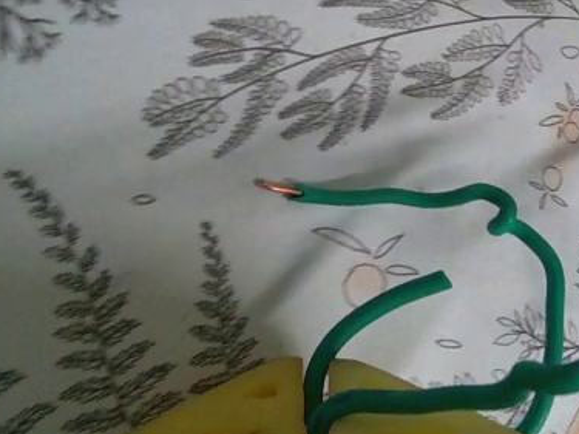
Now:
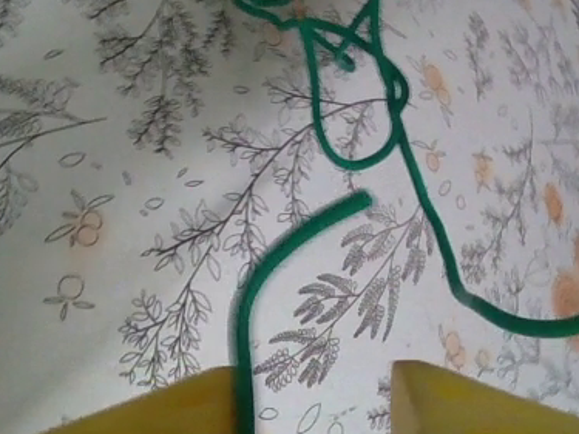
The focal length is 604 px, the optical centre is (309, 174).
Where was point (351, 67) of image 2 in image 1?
out of view
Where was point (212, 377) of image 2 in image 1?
on the gripper
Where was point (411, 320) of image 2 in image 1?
out of view
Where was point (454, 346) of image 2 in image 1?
out of view
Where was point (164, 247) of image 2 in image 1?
out of view
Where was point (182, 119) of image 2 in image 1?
out of view
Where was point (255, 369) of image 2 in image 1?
out of view
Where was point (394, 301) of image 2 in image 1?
out of view
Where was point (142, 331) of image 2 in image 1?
out of view
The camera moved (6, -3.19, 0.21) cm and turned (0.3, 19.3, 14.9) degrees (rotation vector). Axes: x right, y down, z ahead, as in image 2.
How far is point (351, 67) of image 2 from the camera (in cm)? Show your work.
Match in image 1: out of view, so can't triangulate
Estimated depth ≈ 23.1 cm
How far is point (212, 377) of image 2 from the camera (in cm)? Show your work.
Match in image 1: it moves with the camera, so can't triangulate
Estimated depth ≈ 8.4 cm
